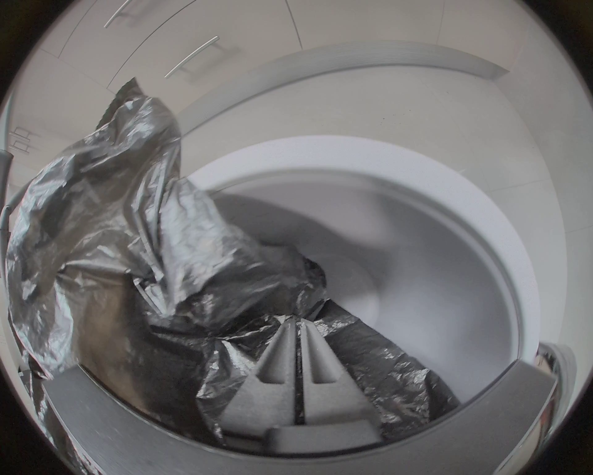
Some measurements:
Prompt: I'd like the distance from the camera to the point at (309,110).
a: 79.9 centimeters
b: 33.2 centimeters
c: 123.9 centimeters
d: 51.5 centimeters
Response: b

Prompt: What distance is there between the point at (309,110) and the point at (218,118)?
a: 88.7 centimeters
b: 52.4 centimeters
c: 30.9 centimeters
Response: c

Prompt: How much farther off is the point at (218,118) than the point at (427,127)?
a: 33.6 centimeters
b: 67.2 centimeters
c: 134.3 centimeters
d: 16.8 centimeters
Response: d

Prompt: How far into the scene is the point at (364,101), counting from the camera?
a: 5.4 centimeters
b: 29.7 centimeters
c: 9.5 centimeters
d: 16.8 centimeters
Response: b

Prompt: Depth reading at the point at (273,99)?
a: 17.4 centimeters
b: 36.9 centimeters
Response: b

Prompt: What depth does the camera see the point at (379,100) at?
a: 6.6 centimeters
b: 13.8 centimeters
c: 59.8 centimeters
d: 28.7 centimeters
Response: d

